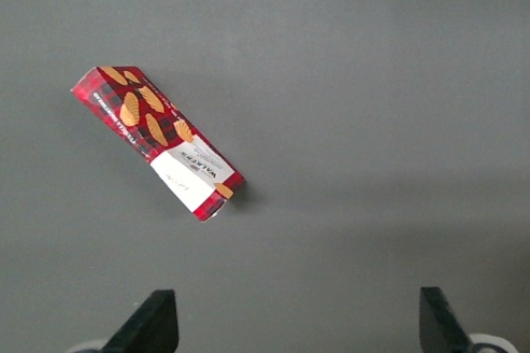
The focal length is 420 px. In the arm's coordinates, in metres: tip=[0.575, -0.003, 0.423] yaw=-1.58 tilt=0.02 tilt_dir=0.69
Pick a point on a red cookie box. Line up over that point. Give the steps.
Red cookie box: pixel (157, 141)
Going straight down, the gripper lands at: (319, 150)
Gap right in the image ≈ -0.188 m
Gap up in the image ≈ 0.024 m
Image right, in the arm's axes = (cos(yaw), sin(yaw)) = (cos(-1.58), sin(-1.58)) = (-0.009, -1.000)
Image up, in the arm's axes = (-sin(yaw), cos(yaw)) = (1.000, -0.009)
Move = gap right · image right + gap up · image up = -0.188 · (-0.009, -1.000) + 0.024 · (1.000, -0.009) = (0.026, 0.188) m
Goal = tip + move = (0.575, -0.003) + (0.026, 0.188) = (0.601, 0.185) m
Distance to move = √(0.026² + 0.188²) = 0.190 m
Already lined up (within 0.02 m)? 0.190 ≥ 0.02, so no
